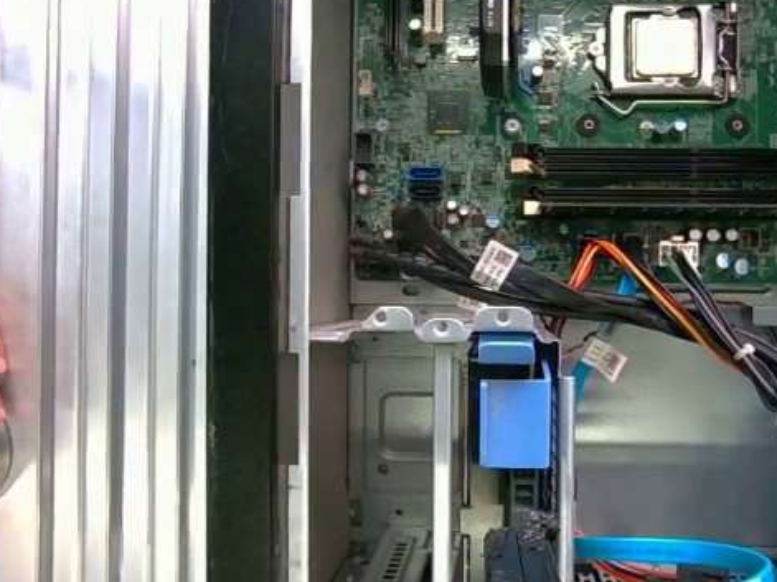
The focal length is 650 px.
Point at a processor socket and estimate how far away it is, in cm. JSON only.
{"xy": [655, 53], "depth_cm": 32.5}
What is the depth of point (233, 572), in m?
0.18
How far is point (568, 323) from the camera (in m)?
0.29
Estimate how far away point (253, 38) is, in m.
0.18
